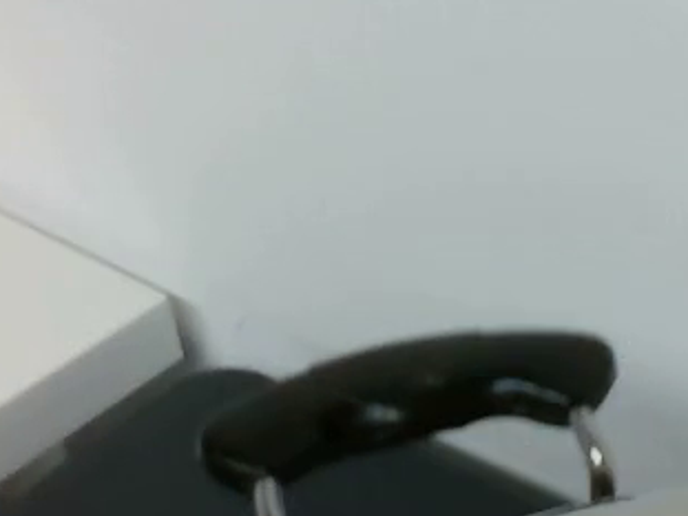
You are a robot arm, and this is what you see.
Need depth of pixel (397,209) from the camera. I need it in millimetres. Estimated at 463 millimeters.
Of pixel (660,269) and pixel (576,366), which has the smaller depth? Should be pixel (576,366).
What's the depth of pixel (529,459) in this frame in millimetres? The depth is 452 millimeters.
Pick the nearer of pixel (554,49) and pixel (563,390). It's pixel (563,390).
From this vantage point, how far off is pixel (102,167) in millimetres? 584 millimeters from the camera.
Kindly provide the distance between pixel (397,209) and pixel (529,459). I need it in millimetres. Best guess: 97 millimeters.
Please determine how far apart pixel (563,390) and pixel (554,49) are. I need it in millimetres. It comes to 166 millimeters.
